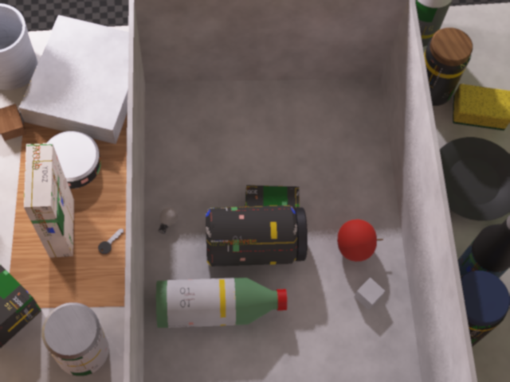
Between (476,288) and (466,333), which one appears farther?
(476,288)

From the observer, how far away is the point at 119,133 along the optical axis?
4.242ft

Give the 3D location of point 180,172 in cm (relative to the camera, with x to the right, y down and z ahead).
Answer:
(-11.5, -2.9, 126.7)

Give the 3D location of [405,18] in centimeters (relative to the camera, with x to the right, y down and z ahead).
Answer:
(21.8, -25.0, 118.8)

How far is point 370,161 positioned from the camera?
1.291 meters

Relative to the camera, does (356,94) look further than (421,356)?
Yes

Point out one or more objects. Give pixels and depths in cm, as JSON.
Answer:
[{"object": "block", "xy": [369, 294], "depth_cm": 117.0}, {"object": "jar", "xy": [256, 235], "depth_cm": 114.2}]

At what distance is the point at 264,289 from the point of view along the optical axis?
45.07 inches

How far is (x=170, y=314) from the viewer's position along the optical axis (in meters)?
1.114

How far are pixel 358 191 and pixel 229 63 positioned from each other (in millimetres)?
286

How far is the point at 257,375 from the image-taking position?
3.748 feet

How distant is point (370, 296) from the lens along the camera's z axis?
1.169m

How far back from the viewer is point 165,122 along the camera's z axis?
1.303m

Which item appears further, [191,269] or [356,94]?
[356,94]

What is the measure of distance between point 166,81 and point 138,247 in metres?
0.346

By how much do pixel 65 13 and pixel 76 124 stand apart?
4.510 feet

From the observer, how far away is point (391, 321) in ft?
3.885

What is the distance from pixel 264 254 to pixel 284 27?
13.34 inches
